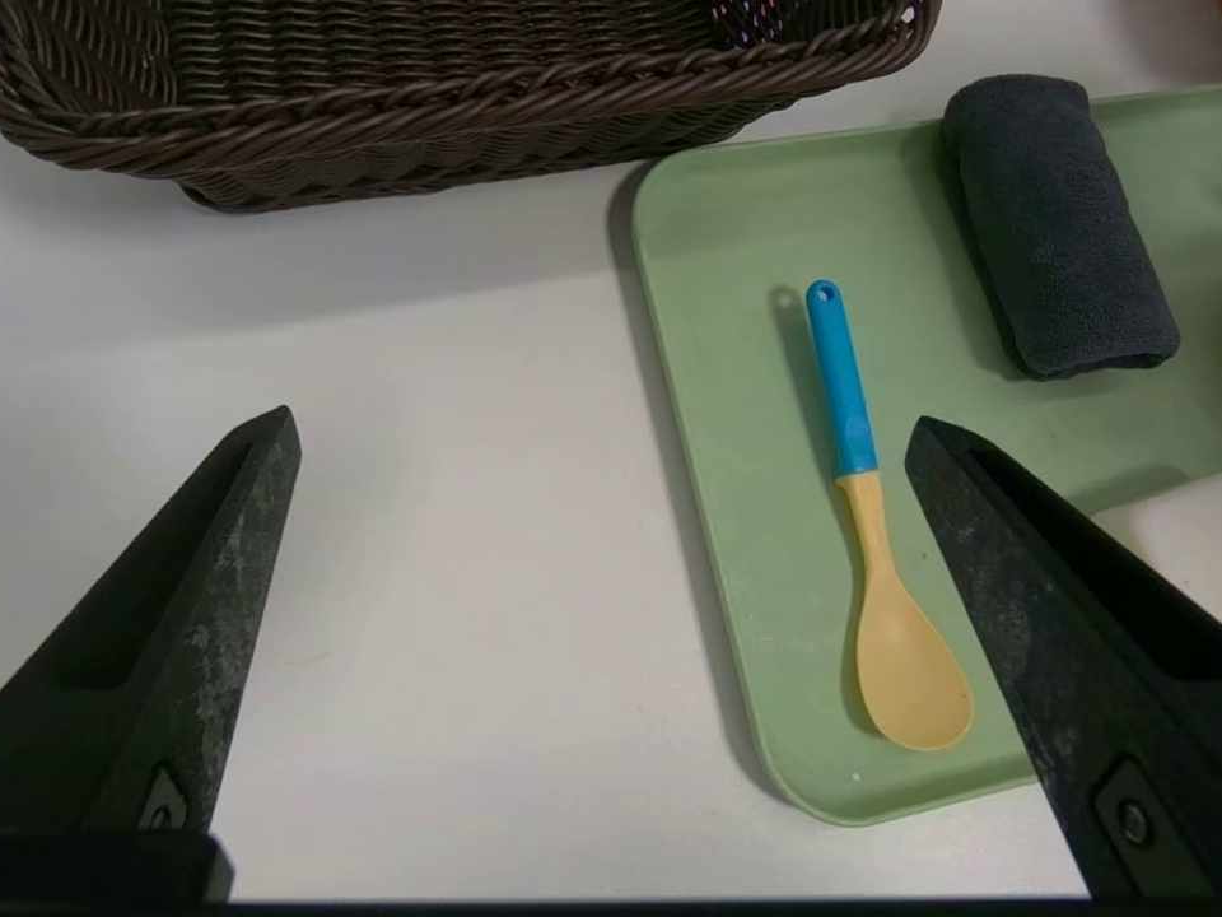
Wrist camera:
Guess how far the blue handle is from the lens. Reply in plain English.
Answer: Seen from the camera, the blue handle lies at a depth of 32.0 centimetres.
The blue handle at 824,301 and the dark grey cloth at 1078,297: distance? Reply in plain English.
Answer: distance from the blue handle at 824,301 to the dark grey cloth at 1078,297 is roughly 9.3 centimetres
The dark grey cloth length? Reply in plain English.
Answer: The estimate for the length of the dark grey cloth is 12.5 centimetres.
Let me check the distance from the spoon at 909,673 to the dark brown basket at 292,103. Reply in plain English.
Answer: The actual distance between the spoon at 909,673 and the dark brown basket at 292,103 is close to 28.4 centimetres.
Range to the dark brown basket? Reply in plain English.
Answer: Measured from the camera, the dark brown basket is 23.4 centimetres away.
